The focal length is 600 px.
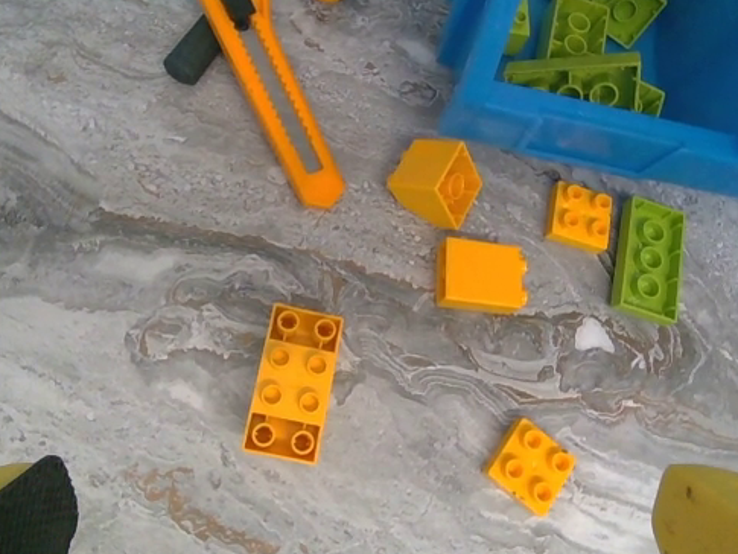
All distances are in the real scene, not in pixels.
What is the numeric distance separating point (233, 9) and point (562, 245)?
207mm

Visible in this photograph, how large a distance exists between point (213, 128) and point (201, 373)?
0.124m

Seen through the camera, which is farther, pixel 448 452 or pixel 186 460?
pixel 448 452

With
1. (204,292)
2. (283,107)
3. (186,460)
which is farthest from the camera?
(283,107)

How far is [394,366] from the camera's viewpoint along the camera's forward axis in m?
0.283

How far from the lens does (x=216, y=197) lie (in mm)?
289

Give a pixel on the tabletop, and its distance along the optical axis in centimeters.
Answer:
[40, 257], 26.4 centimeters

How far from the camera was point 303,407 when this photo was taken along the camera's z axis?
249 mm

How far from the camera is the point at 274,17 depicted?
32.7 centimetres

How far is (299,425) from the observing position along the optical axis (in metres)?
0.250

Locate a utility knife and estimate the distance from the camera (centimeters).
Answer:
(267, 73), 29.9 centimeters

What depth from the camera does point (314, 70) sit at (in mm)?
322

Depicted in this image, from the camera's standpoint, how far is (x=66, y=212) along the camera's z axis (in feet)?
0.894

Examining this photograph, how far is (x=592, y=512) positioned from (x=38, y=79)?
1.115 ft

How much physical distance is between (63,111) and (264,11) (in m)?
0.112

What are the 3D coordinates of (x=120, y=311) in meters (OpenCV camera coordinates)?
(-0.112, 0.015, 0.264)

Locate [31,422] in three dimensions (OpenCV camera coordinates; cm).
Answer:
(-14.1, 6.1, 24.4)

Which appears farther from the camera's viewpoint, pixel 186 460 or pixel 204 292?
pixel 204 292

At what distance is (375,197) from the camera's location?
1.007 ft
